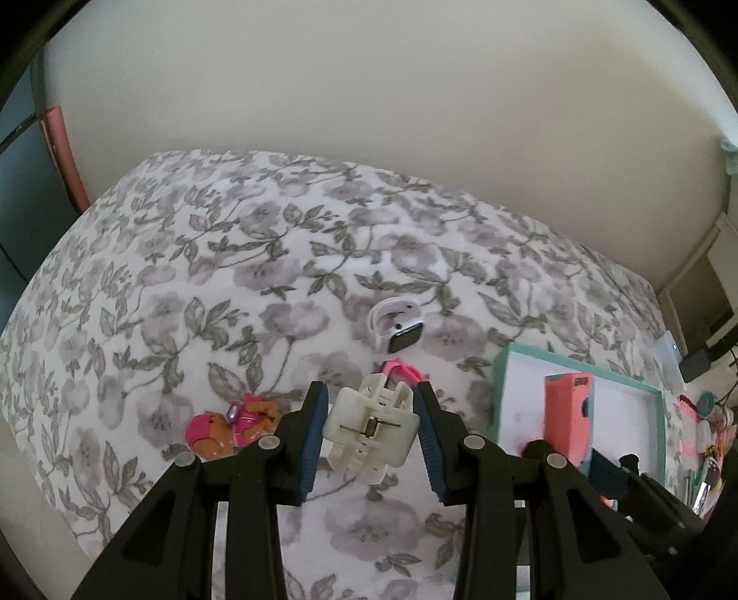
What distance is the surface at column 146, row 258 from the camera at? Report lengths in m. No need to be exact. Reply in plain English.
Seen from the camera, the surface at column 146, row 258 lies at a depth of 0.30 meters.
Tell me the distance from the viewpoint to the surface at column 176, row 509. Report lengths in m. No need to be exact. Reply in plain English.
From the viewpoint of this photo, the surface at column 176, row 509 is 0.05 meters away.
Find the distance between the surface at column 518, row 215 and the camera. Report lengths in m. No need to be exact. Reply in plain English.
From where the picture was taken, the surface at column 518, row 215 is about 0.41 meters away.
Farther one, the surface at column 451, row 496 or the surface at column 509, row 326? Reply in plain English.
Of the surface at column 451, row 496 and the surface at column 509, row 326, the one farther from the camera is the surface at column 509, row 326.
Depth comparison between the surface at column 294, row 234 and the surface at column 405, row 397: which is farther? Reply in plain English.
Out of the surface at column 294, row 234 and the surface at column 405, row 397, the one further from the camera is the surface at column 294, row 234.
